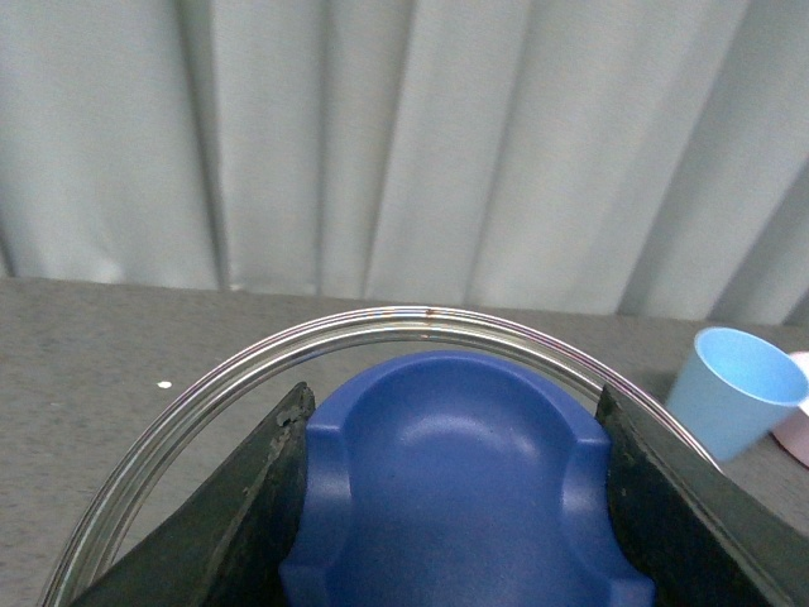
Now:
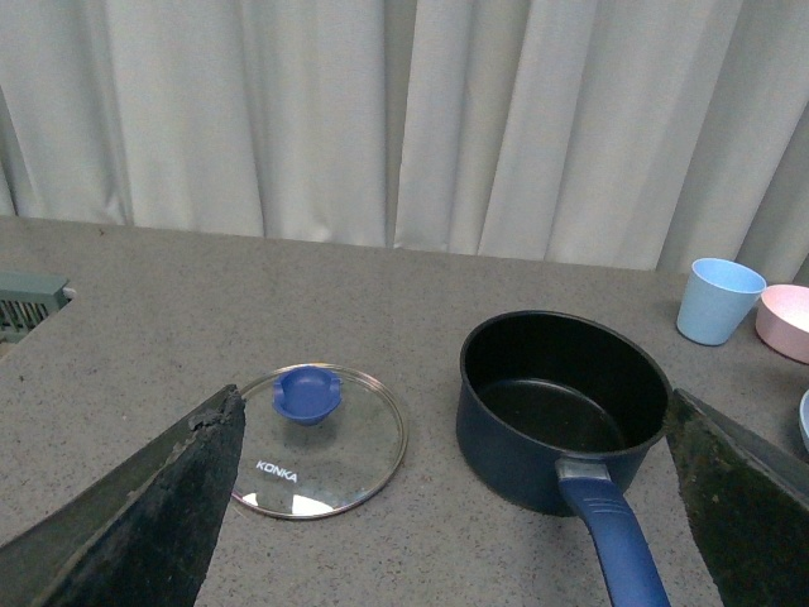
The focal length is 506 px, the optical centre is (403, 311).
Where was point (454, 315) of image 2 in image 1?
hidden
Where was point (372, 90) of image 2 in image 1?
[147, 25]
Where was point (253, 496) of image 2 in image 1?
out of view
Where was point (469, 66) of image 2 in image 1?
out of view
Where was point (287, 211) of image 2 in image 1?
[41, 235]
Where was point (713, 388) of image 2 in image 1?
hidden
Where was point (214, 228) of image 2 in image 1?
out of view
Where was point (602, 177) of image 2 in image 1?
[552, 187]
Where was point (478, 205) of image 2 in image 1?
[361, 226]
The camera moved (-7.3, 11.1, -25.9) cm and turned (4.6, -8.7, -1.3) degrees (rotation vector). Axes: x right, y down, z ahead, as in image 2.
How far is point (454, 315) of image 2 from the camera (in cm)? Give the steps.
In image 1: hidden, so can't triangulate
Depth by eye ≈ 61.3 cm
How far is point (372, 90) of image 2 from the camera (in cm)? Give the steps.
In image 1: (147, 25)
Lens distortion: small
Without the rotation = (147, 25) rotated by (-4.6, 8.7, 1.3) degrees = (250, 87)
Shift in x = 250 − 372 = -122 px
Pixels from centre = 250 − 403 = -153 px
Depth = (focal length × move right − pixels from centre × move ahead) / shift = (506 × (-7.3) − (-153) × (-25.9)) / (-122) = (-3693.8 − 3962.7) / (-122) = -7656.5 / (-122) = 62.8 cm
